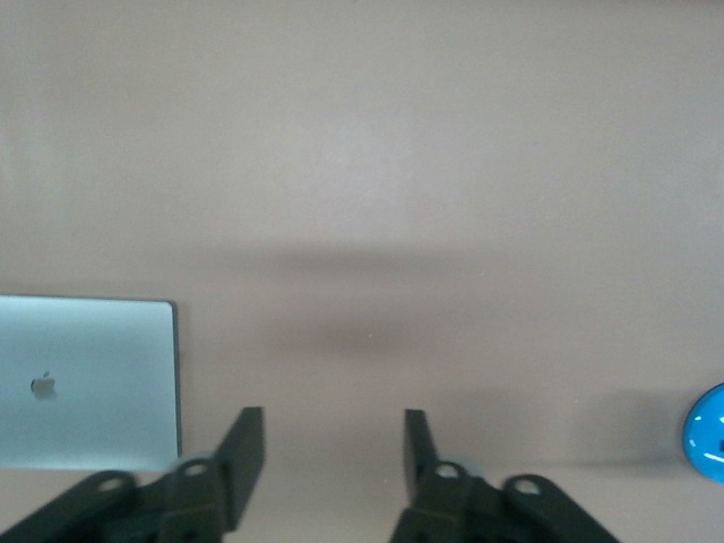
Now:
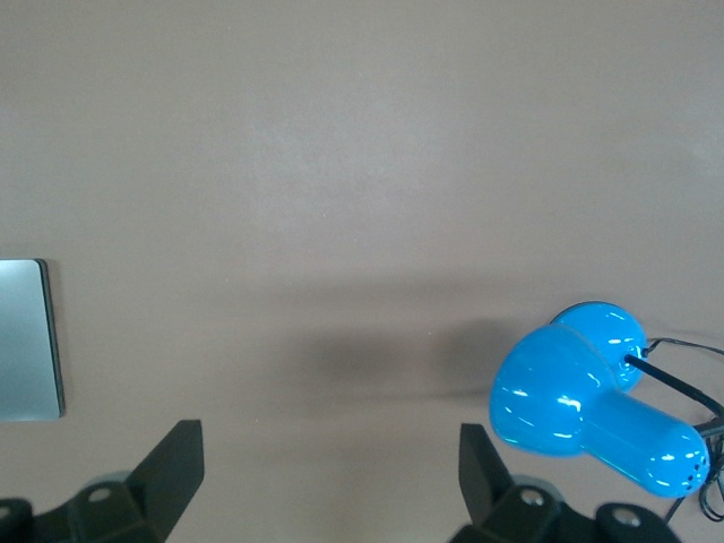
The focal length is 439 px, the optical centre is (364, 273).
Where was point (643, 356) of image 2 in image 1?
out of view
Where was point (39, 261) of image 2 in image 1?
[171, 303]
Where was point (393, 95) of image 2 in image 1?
[570, 153]
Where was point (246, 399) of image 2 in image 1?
[377, 459]
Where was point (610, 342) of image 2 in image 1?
out of view
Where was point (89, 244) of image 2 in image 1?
[226, 288]
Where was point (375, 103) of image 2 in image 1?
[550, 160]
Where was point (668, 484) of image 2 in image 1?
out of view
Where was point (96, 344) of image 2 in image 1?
[223, 394]
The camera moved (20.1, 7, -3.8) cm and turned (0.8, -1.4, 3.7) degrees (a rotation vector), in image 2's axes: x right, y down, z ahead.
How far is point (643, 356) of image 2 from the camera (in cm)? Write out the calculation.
In image 1: out of view, so can't triangulate
Depth by eye: about 55.6 cm
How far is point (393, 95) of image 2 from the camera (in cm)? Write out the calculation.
In image 1: (570, 153)
Lens distortion: small
With the camera's turn undone = (570, 153) rotated by (-0.8, 1.4, -3.7) degrees = (574, 145)
Disparity in x = 574 - 393 = 181 px
Pixels from centre = 574 - 364 = 210 px
Depth = (focal length * move right - pixels from centre * move ahead) / disparity = (439 * 20.1 - 210 * (-3.8)) / 181 = (8823.9 - (-798)) / 181 = 9621.9 / 181 = 53.2 cm
